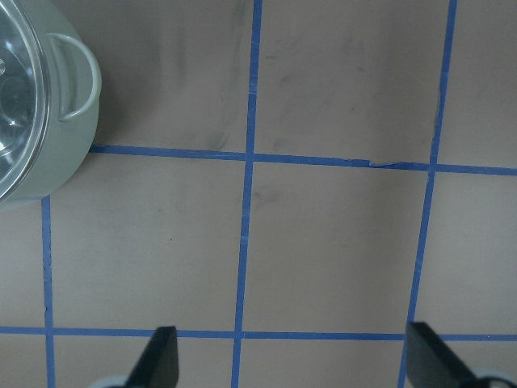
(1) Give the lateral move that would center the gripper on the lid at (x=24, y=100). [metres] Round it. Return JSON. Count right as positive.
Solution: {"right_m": -0.26}
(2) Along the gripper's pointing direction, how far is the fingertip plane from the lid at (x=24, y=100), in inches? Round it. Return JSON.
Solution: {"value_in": 10}
